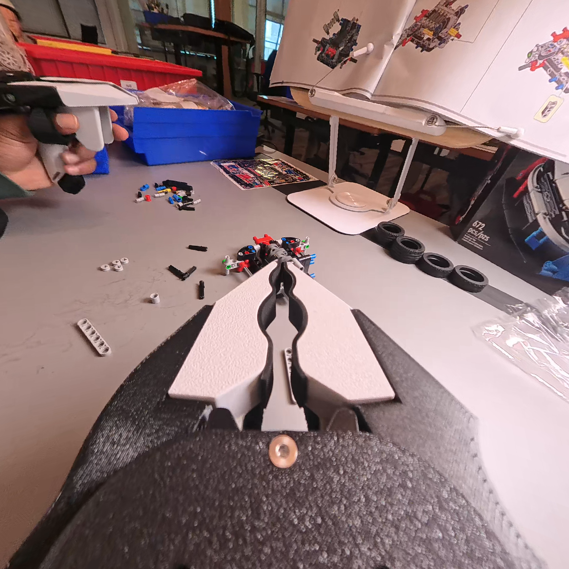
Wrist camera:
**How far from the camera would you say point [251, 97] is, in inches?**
131.9 inches.

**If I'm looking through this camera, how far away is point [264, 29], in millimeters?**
4615 millimeters.

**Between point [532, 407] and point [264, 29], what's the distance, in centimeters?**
671.5 centimeters.

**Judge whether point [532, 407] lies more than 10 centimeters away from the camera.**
Yes.

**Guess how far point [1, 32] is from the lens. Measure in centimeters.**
48.6 centimeters.

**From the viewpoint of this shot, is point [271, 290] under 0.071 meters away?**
No.

